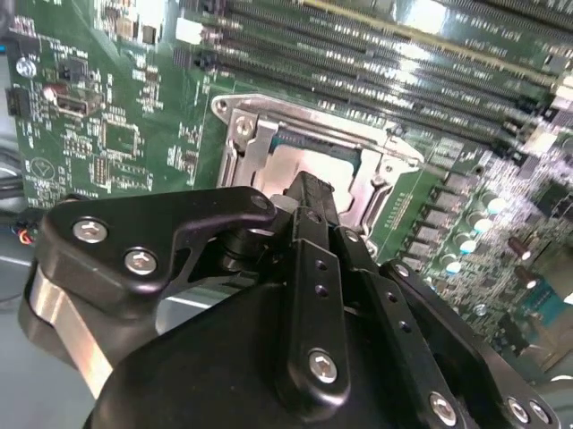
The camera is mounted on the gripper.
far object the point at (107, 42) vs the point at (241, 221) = The point at (107, 42).
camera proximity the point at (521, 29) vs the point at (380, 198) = The point at (521, 29).
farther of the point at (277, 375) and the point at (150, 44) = The point at (150, 44).
